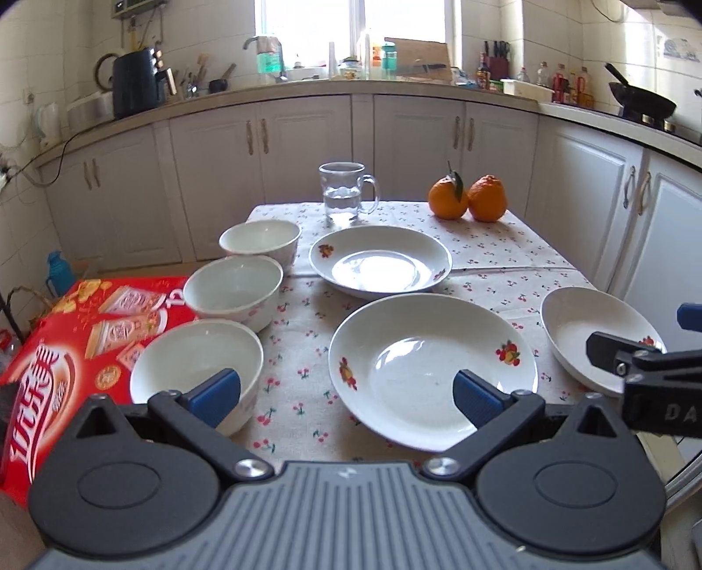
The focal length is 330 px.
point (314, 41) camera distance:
1.37 m
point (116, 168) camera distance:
1.13 m
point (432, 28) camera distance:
1.34 m
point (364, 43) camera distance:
1.31 m
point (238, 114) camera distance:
1.10 m
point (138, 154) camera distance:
1.12 m
